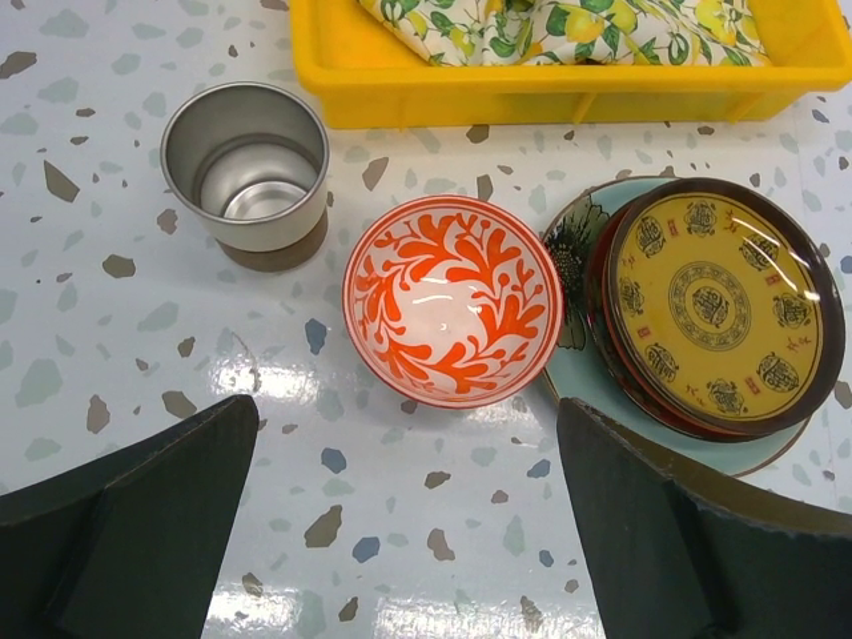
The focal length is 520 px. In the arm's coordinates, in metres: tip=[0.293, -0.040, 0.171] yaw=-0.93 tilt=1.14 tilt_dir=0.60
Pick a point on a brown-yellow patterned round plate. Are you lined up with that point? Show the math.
Brown-yellow patterned round plate: pixel (726, 300)
Spot straight below the gripper: (385, 446)
Gap right in the image ≈ 0.196 m
Gap up in the image ≈ 0.084 m
Image right, in the arm's axes = (cos(yaw), sin(yaw)) = (cos(-0.93), sin(-0.93)) = (0.598, -0.802)
Image up, in the arm's axes = (-sin(yaw), cos(yaw)) = (0.802, 0.598)
Move = gap right × image right + gap up × image up = 0.196 × (0.598, -0.802) + 0.084 × (0.802, 0.598) = (0.185, -0.107) m
New position = tip + move = (0.293, -0.040) + (0.185, -0.107) = (0.478, -0.147) m
Length of the move = √(0.185² + (-0.107)²) = 0.214 m
Lined up (within 0.02 m)? 0.214 ≥ 0.02, so no
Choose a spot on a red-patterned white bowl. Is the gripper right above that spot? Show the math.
Red-patterned white bowl: pixel (454, 293)
Spot straight below the gripper: (385, 446)
Gap right in the image ≈ 0.037 m
Gap up in the image ≈ 0.088 m
Image right, in the arm's axes = (cos(yaw), sin(yaw)) = (cos(-0.93), sin(-0.93)) = (0.598, -0.802)
Image up, in the arm's axes = (-sin(yaw), cos(yaw)) = (0.802, 0.598)
Move = gap right × image right + gap up × image up = 0.037 × (0.598, -0.802) + 0.088 × (0.802, 0.598) = (0.093, 0.023) m
New position = tip + move = (0.293, -0.040) + (0.093, 0.023) = (0.386, -0.017) m
Length of the move = √(0.093² + 0.023²) = 0.096 m
Lined up (within 0.02 m)? 0.096 ≥ 0.02, so no
